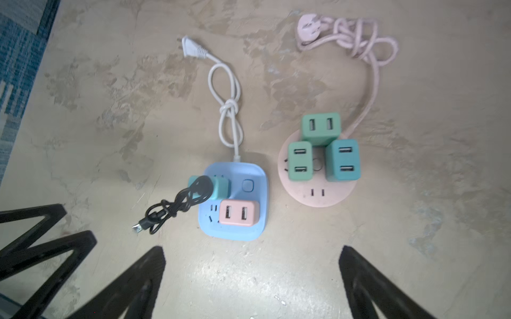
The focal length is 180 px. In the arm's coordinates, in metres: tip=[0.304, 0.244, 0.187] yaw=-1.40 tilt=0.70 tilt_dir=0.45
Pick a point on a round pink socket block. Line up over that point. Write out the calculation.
Round pink socket block: at (318, 198)
Going straight down, the gripper lands at: (278, 219)
Gap right in the picture ≈ 0.053 m
Gap up in the picture ≈ 0.027 m
Picture right, in the arm's axes = (cos(yaw), sin(yaw)) = (cos(-1.40), sin(-1.40)) = (0.170, -0.985)
Picture up, in the arm's axes = (-sin(yaw), cos(yaw)) = (0.985, 0.170)
Move = gap right × picture right + gap up × picture up = 0.053 × (0.170, -0.985) + 0.027 × (0.985, 0.170) = (0.036, -0.048) m
Goal = tip + move = (0.304, 0.244) + (0.036, -0.048) = (0.340, 0.196) m
Length of the move = √(0.036² + (-0.048)²) = 0.060 m
Lined up before the move (within 0.02 m)? 0.060 ≥ 0.02, so no
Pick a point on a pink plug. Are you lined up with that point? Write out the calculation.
Pink plug: at (239, 214)
Going straight down, the gripper lands at: (278, 219)
Gap right in the picture ≈ -0.035 m
Gap up in the picture ≈ 0.013 m
Picture right, in the arm's axes = (cos(yaw), sin(yaw)) = (cos(-1.40), sin(-1.40)) = (0.170, -0.985)
Picture up, in the arm's axes = (-sin(yaw), cos(yaw)) = (0.985, 0.170)
Move = gap right × picture right + gap up × picture up = -0.035 × (0.170, -0.985) + 0.013 × (0.985, 0.170) = (0.007, 0.037) m
Goal = tip + move = (0.304, 0.244) + (0.007, 0.037) = (0.311, 0.281) m
Length of the move = √(0.007² + 0.037²) = 0.038 m
Lined up (within 0.02 m)? 0.038 ≥ 0.02, so no
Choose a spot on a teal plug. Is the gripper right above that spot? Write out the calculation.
Teal plug: at (219, 187)
Going straight down, the gripper lands at: (278, 219)
Gap right in the picture ≈ -0.066 m
Gap up in the picture ≈ 0.041 m
Picture right, in the arm's axes = (cos(yaw), sin(yaw)) = (cos(-1.40), sin(-1.40)) = (0.170, -0.985)
Picture up, in the arm's axes = (-sin(yaw), cos(yaw)) = (0.985, 0.170)
Move = gap right × picture right + gap up × picture up = -0.066 × (0.170, -0.985) + 0.041 × (0.985, 0.170) = (0.029, 0.072) m
Goal = tip + move = (0.304, 0.244) + (0.029, 0.072) = (0.333, 0.316) m
Length of the move = √(0.029² + 0.072²) = 0.078 m
Lined up (within 0.02 m)? 0.078 ≥ 0.02, so no
